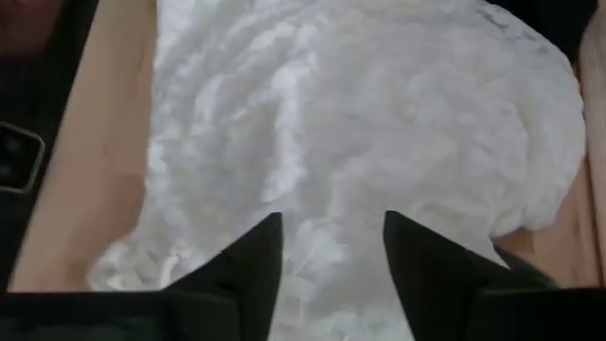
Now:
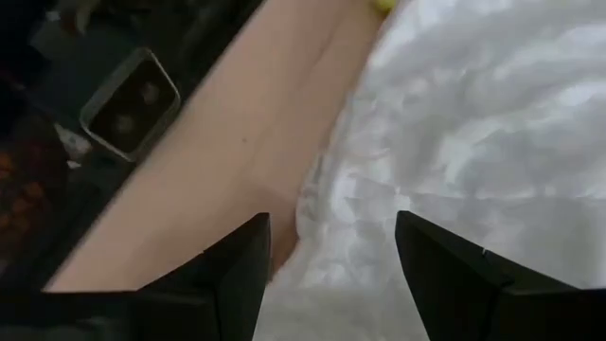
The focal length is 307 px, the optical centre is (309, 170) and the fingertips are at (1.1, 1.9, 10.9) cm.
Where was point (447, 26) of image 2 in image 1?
[194, 24]
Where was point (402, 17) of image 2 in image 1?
[162, 20]
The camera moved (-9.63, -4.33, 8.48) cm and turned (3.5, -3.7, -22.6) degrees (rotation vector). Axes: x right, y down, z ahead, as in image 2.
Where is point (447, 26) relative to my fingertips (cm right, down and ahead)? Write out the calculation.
Match in image 1: (194, 24)
Lens distortion: small
Without the rotation = (194, 24) rotated by (-3.5, 3.7, 22.6) degrees = (277, 21)
Shift in x = 277 - 447 = -170 px
Pixels from centre = 277 - 309 = -32 px
Depth = (focal length × move right - pixels from centre × move ahead) / shift = (307 × (-9.63) - (-32) × 8.48) / (-170) = (-2956.41 - (-271.36)) / (-170) = -2685.05 / (-170) = 15.8 cm
Right of the camera = (x - centre x) × depth / focal length = (447 - 309) × 15.8 / 307 = 7.1 cm
Down from the camera = (y - centre y) × depth / focal length = (26 - 170) × 15.8 / 307 = -7.4 cm
From the fingertips = (right, down, depth) - fingertips = (7.1, -7.4, 15.8) - (1.1, 1.9, 10.9) = (6.0, -9.3, 4.9) cm
Between the fingers? no
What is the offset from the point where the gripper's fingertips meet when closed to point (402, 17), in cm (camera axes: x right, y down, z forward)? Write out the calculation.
Match in image 1: (162, 20)
Lens distortion: small
Without the rotation = (162, 20) rotated by (-3.5, 3.7, 22.6) degrees = (250, 7)
Shift in x = 250 - 402 = -152 px
Pixels from centre = 250 - 309 = -59 px
Depth = (focal length × move right - pixels from centre × move ahead) / shift = (307 × (-9.63) - (-59) × 8.48) / (-152) = (-2956.41 - (-500.32)) / (-152) = -2456.09 / (-152) = 16.2 cm
Right of the camera = (x - centre x) × depth / focal length = (402 - 309) × 16.2 / 307 = 4.9 cm
Down from the camera = (y - centre y) × depth / focal length = (17 - 170) × 16.2 / 307 = -8.1 cm
From the fingertips = (right, down, depth) - fingertips = (4.9, -8.1, 16.2) - (1.1, 1.9, 10.9) = (3.8, -10.0, 5.3) cm
Between the fingers? no
